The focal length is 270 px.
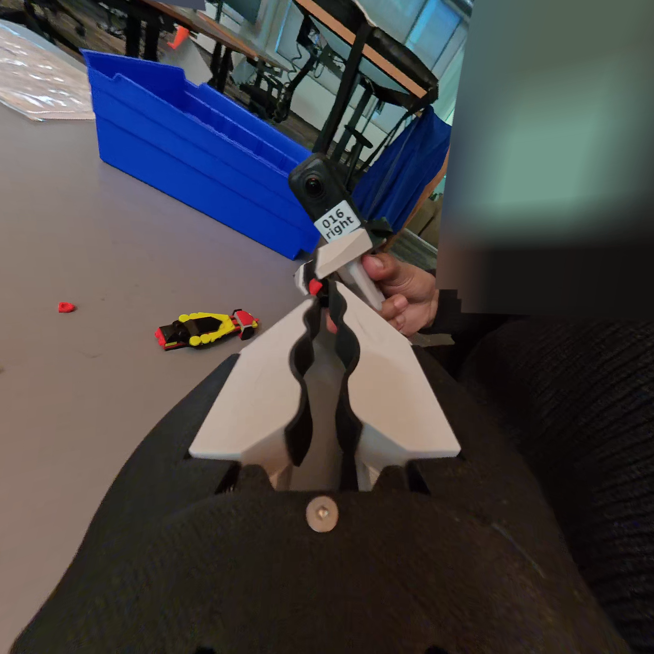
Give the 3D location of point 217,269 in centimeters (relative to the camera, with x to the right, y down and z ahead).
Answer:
(-12.5, -6.6, 31.2)

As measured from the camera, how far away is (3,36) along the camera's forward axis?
0.425 m

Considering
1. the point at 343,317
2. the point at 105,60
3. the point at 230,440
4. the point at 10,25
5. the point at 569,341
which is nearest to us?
the point at 230,440

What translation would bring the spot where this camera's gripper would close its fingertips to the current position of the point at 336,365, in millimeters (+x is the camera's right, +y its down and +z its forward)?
(10, 57, 151)

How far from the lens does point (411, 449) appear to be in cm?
6.5

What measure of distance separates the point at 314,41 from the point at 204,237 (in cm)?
177.6

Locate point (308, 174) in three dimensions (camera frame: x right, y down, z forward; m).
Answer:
(-0.017, -0.143, 0.259)

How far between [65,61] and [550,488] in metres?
0.863

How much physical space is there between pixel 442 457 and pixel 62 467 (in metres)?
0.190

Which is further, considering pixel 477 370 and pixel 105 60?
pixel 105 60

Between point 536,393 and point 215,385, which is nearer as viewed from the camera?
point 215,385

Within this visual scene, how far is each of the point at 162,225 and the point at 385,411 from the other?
34.6 centimetres

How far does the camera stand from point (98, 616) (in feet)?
0.128

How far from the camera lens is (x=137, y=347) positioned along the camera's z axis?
8.13 inches

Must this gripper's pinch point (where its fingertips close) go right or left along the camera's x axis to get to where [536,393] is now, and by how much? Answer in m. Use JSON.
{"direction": "right", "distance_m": 0.142}

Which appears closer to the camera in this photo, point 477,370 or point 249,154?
point 477,370

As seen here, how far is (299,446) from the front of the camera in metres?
0.074

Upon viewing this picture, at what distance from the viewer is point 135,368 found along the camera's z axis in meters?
0.196

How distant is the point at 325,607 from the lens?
40 mm

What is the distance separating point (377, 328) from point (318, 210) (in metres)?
0.210

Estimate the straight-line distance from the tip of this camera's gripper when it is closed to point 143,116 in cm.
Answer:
32.9

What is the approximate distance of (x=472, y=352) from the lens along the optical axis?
0.937 feet

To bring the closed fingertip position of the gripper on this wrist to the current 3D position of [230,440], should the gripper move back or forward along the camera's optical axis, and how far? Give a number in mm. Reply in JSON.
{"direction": "back", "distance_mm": 86}

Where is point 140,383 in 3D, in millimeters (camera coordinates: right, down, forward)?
(-130, 39, 191)

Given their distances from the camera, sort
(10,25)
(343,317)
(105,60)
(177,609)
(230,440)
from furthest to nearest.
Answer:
1. (10,25)
2. (105,60)
3. (343,317)
4. (230,440)
5. (177,609)

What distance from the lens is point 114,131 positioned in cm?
31.5

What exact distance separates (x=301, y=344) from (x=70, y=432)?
156mm
